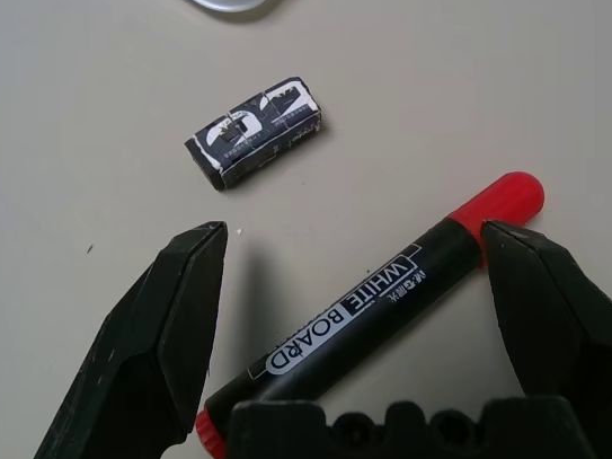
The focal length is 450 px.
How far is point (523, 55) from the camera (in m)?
0.160
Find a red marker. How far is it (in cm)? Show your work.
Location: (316, 358)
Edges: (203, 442), (540, 186)
Apparent span = sqrt((540 - 203)^2 + (442 - 186)^2) = 423 px
Physical span ≈ 12.7 cm
Distance from the camera = focal length * physical span / apparent span = 450 * 12.7 / 423 = 13.5 cm
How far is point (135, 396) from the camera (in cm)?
7.7
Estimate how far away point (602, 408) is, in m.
0.076
